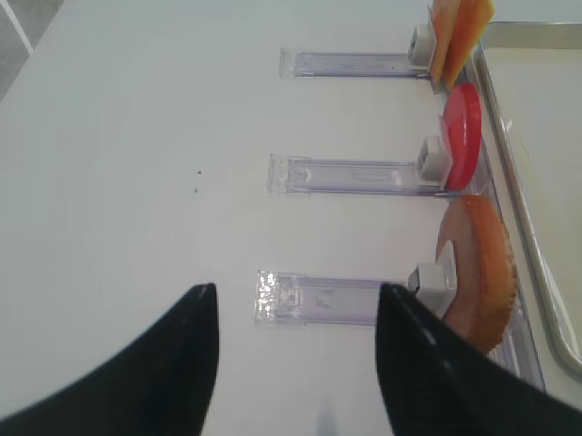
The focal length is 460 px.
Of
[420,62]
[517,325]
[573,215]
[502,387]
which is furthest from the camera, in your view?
[420,62]

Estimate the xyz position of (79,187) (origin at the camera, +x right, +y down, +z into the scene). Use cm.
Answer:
(-17.9, -2.6, 39.2)

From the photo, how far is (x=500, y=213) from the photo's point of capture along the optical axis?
0.330 meters

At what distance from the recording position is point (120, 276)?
33.9cm

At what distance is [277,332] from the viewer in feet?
0.997

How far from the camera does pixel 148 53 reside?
489 mm

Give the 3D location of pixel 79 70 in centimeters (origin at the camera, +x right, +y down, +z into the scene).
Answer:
(-22.1, -15.4, 48.0)

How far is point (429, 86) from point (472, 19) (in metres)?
0.080

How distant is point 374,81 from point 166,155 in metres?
0.208

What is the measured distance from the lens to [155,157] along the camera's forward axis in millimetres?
405

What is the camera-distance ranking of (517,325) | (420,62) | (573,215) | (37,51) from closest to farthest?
(517,325) → (573,215) → (420,62) → (37,51)

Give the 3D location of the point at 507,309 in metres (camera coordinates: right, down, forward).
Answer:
(0.098, 0.041, 0.212)

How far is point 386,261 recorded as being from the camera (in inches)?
12.75

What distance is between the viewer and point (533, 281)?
0.301 meters

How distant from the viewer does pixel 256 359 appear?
29.5 cm

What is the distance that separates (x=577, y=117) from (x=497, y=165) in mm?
92

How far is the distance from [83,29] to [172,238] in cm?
31.7

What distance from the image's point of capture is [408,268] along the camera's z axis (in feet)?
1.047

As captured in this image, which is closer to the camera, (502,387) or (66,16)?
(502,387)

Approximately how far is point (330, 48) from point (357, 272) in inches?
10.41

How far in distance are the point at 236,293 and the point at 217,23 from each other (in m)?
0.335

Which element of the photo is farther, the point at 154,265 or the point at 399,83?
the point at 399,83

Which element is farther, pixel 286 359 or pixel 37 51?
pixel 37 51
